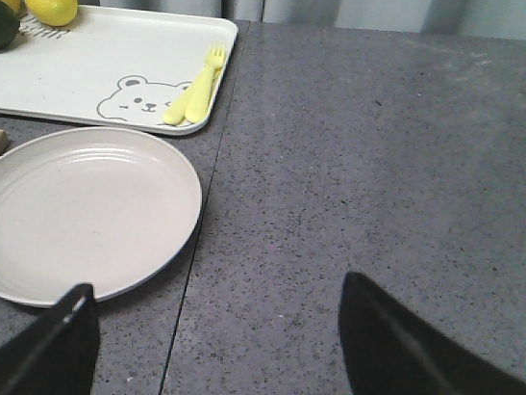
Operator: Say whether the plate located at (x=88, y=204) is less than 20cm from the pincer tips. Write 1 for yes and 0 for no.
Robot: 0
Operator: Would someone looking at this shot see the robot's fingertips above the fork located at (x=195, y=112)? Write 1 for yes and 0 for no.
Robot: 0
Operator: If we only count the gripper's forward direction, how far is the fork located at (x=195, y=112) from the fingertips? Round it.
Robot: ~41cm
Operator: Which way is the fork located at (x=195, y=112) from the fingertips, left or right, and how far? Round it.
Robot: 3cm left
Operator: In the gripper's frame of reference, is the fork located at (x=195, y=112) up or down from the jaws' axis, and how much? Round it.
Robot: 4cm down
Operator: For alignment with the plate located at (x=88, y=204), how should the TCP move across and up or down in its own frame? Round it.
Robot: 12cm left; 9cm down
